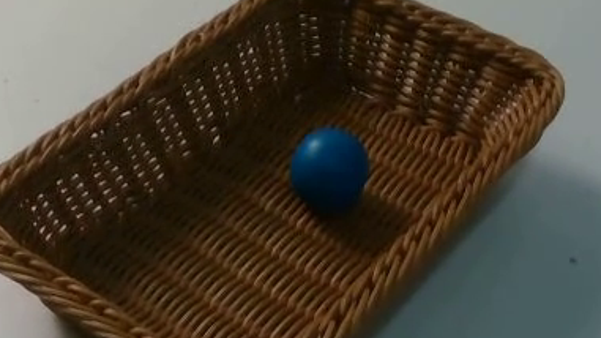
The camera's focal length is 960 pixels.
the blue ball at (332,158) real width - 4.2 cm.
